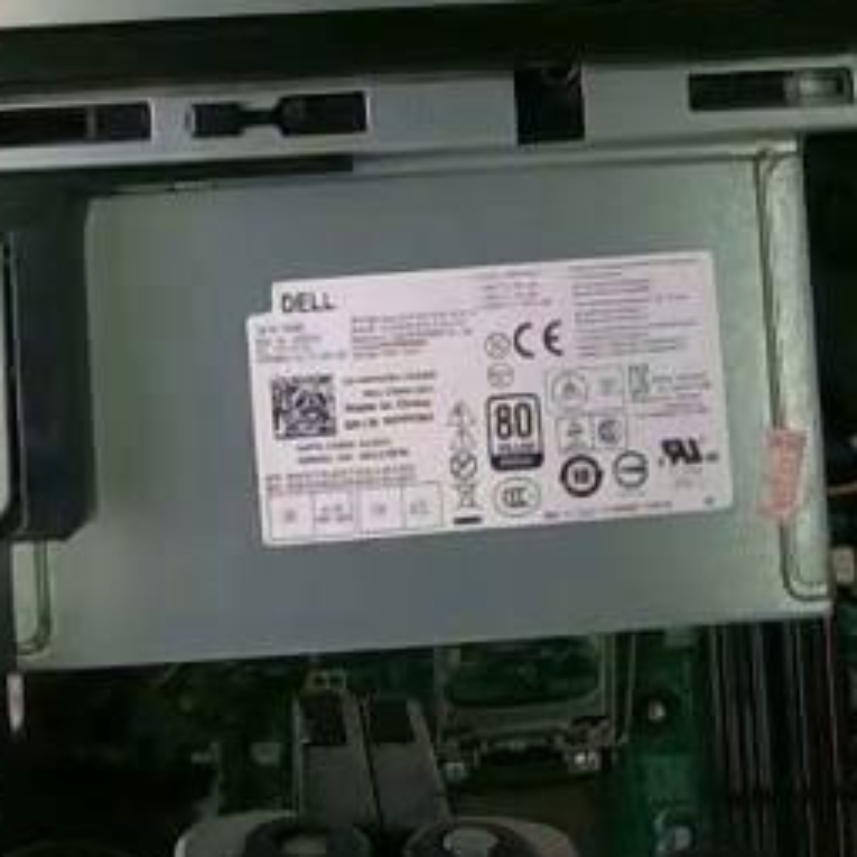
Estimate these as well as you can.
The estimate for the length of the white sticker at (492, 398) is 77 millimeters.
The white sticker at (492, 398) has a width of 41 millimeters.
